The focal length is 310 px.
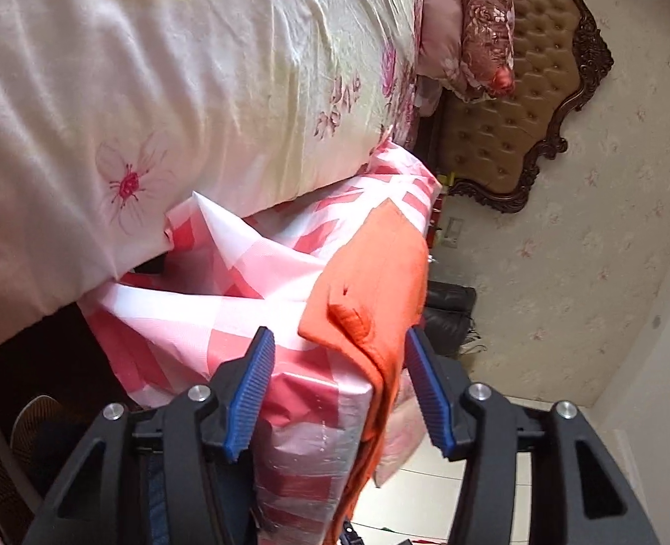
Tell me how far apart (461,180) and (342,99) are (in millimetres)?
1365

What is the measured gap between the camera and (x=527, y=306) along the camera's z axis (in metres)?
1.727

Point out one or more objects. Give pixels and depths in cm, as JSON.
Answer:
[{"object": "pants", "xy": [377, 289], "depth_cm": 17.3}, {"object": "floral sheet", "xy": [142, 79], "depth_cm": 9.8}]

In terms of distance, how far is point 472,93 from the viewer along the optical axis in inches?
43.19

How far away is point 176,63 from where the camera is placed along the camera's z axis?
4.37 inches

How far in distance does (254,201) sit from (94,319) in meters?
0.168

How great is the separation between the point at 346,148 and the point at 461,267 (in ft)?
5.084

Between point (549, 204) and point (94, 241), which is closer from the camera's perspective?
point (94, 241)

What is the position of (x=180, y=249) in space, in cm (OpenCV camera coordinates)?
(-10.3, -1.5, 18.6)

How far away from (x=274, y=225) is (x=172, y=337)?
0.263 metres

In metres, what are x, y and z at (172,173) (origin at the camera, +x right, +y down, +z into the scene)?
(-0.093, -0.055, 0.150)

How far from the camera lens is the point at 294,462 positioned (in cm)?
14.9

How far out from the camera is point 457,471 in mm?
1420

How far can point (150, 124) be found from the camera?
4.57 inches

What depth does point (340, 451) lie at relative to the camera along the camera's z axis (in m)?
0.144

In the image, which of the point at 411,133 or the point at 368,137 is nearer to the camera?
the point at 368,137

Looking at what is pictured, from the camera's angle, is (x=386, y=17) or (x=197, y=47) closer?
(x=197, y=47)

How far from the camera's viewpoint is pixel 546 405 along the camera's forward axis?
190.1cm
